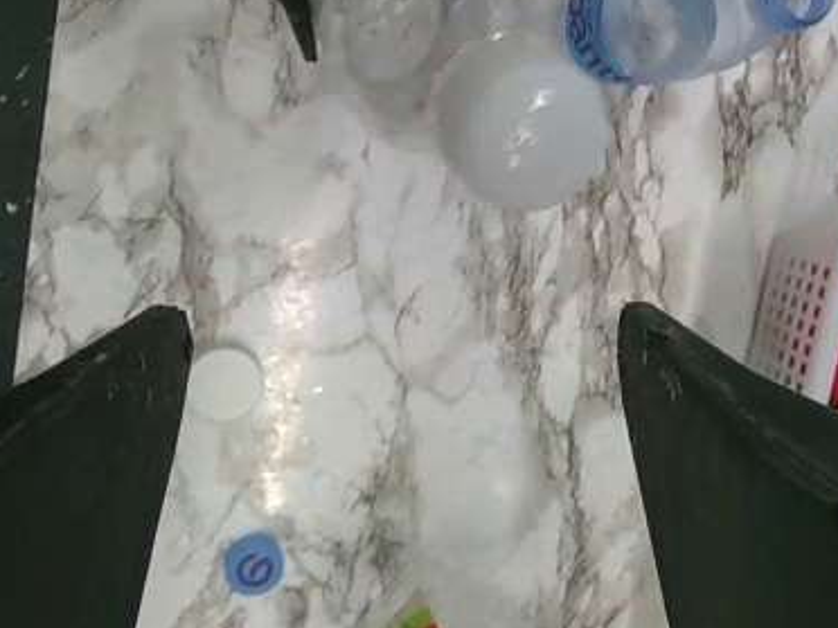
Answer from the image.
<question>Is the plain bottle seen at 667,16 on the left or right of the gripper as seen in the photo?</question>
<answer>right</answer>
<question>Determine whether the blue cap seen at 257,557 or the white cap seen at 523,129 is closer to the gripper's fingertip.</question>
<answer>the white cap</answer>
<question>How far is it, along the gripper's heading, from the fingertips to the plain bottle seen at 667,16? No need to be exact.</question>
<answer>230 mm</answer>
<question>Horizontally speaking, is the white fruit basket seen at 814,268 right of the tool tip? Return a boolean.</question>
<answer>true</answer>
<question>Checking: how far is the white fruit basket seen at 814,268 from my camera right now? No need to be exact.</question>
<answer>480 mm</answer>
